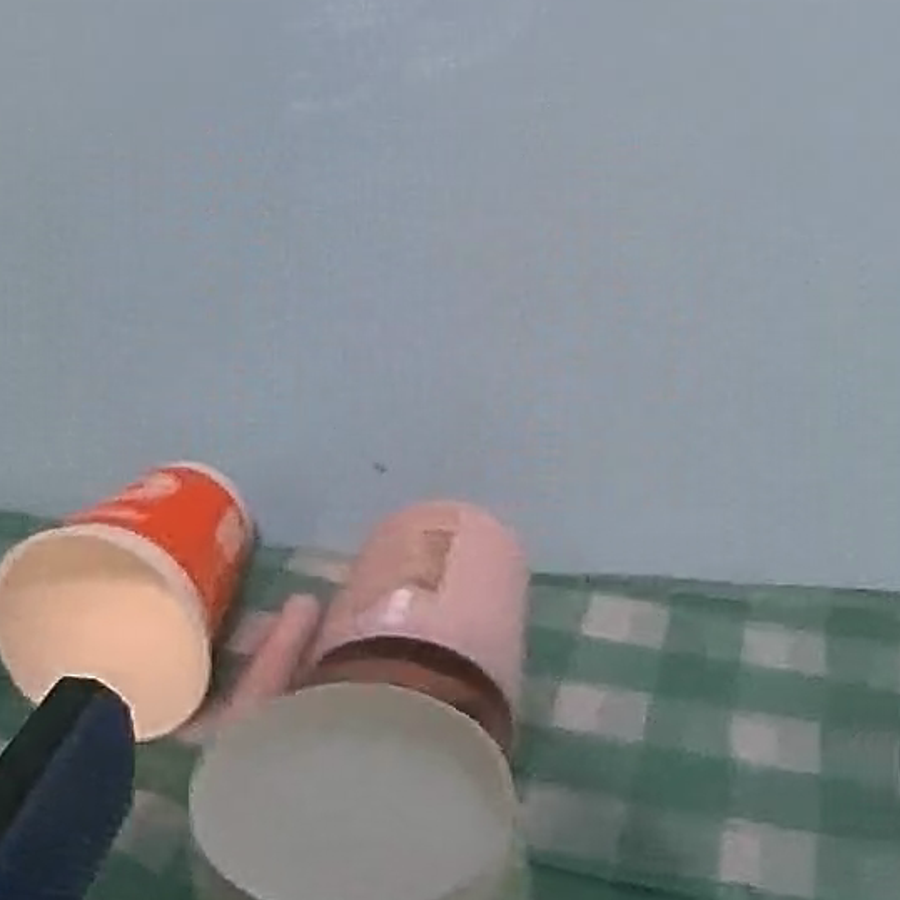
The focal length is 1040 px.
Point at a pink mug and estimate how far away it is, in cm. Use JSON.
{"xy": [428, 611], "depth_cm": 32.7}
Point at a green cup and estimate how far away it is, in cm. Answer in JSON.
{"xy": [354, 814], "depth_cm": 17.4}
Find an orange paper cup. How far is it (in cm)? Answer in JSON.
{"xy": [177, 535], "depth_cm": 37.2}
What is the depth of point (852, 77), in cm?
36.0
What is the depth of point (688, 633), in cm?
43.4
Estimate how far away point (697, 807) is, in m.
0.34
